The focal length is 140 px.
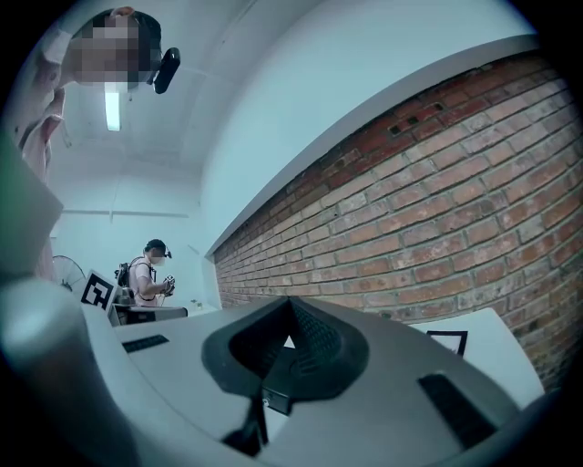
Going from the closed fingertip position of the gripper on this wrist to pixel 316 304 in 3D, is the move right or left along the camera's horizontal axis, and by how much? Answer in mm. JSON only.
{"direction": "right", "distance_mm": 25}

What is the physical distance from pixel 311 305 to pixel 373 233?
0.418 meters

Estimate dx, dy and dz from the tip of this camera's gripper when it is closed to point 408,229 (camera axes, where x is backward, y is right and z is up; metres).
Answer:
(-0.235, 0.353, 0.058)

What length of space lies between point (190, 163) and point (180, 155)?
25.5 centimetres

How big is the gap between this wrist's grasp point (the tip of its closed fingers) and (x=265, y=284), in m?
0.840

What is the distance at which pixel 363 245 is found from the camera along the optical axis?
44.6 centimetres

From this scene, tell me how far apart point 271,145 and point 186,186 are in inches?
91.37

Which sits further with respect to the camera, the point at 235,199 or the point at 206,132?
the point at 206,132

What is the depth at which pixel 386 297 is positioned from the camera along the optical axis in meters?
0.375

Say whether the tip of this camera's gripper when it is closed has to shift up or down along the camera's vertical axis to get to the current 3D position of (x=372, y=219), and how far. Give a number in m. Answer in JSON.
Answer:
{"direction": "up", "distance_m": 0.093}

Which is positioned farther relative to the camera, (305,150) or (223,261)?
(223,261)

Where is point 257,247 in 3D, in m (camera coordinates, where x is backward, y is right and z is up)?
(-0.948, -0.251, -0.116)

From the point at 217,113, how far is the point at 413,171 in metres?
2.277

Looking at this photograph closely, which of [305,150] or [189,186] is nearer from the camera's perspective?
[305,150]

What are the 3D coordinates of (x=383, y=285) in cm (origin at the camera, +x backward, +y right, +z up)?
(-38.7, 29.5, -18.0)

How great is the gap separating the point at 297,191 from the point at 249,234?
560 mm

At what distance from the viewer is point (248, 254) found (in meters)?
1.052

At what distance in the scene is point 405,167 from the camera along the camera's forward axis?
0.338m

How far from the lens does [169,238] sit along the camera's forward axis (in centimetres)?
164.5

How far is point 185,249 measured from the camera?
1.737 meters

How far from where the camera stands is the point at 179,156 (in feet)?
5.996

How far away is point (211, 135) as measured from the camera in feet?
5.586

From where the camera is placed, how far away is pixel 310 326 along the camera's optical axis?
0.257 ft

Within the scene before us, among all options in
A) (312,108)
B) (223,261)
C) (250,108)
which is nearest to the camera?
(312,108)

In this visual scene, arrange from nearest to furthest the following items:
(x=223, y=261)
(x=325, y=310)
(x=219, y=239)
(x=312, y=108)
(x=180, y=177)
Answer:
(x=325, y=310) → (x=312, y=108) → (x=219, y=239) → (x=223, y=261) → (x=180, y=177)

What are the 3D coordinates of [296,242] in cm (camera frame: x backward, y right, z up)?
(-67.4, 1.7, -5.4)

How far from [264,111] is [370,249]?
93.7 cm
